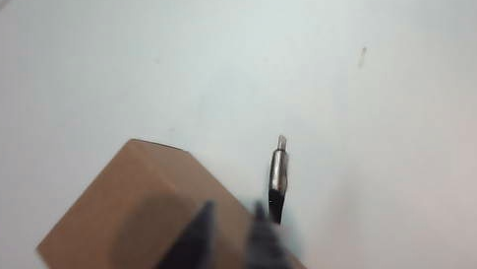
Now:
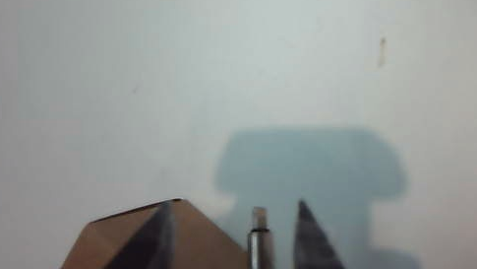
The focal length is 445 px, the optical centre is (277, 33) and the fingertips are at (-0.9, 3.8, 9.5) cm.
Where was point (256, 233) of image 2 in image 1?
[279, 151]
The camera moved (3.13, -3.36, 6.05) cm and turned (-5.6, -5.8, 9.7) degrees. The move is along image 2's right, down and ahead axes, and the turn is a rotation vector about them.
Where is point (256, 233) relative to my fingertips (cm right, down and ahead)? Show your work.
Same point in image 1: (279, 151)
Lens distortion: small
Corrected for the turn = (279, 151) rotated by (5.6, 5.8, -9.7) degrees = (340, 101)
Disparity in y = 101 - 233 = -132 px
Pixels from centre = 101 - 33 = 68 px
Depth = (focal length · move down - pixels from centre · move ahead) / disparity = (445 · (-3.36) - 68 · 6.05) / (-132) = (-1495.2 - 411.4) / (-132) = -1906.6 / (-132) = 14.4 cm
Right of the camera = (x - centre x) · depth / focal length = (256 - 277) · 14.4 / 445 = -0.7 cm
Down from the camera = (y - centre y) · depth / focal length = (233 - 33) · 14.4 / 445 = 6.5 cm
From the fingertips = (right, down, depth) - fingertips = (-0.7, 6.5, 14.4) - (-0.9, 3.8, 9.5) = (0.2, 2.7, 4.9) cm
Between the fingers? no
